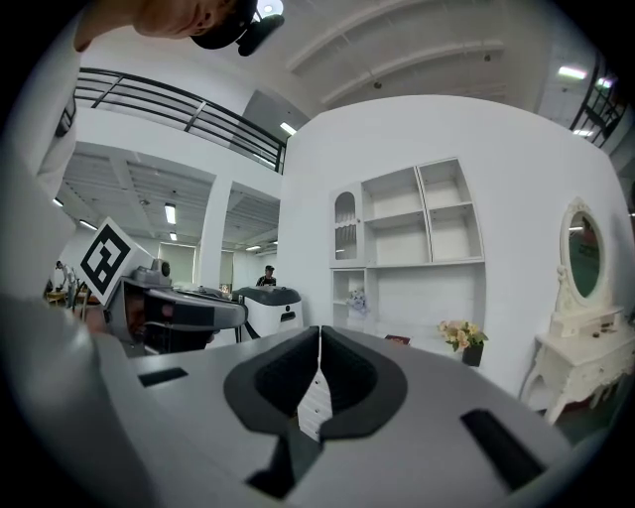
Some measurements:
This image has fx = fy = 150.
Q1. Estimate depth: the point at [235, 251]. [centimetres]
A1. 613.7 centimetres.

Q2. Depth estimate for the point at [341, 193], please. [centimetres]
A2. 116.4 centimetres.

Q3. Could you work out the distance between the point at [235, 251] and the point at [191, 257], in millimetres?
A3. 1899 millimetres.

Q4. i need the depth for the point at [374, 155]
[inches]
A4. 49.0 inches.

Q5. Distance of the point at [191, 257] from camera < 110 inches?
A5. No.

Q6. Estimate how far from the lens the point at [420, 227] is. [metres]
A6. 0.978 metres.

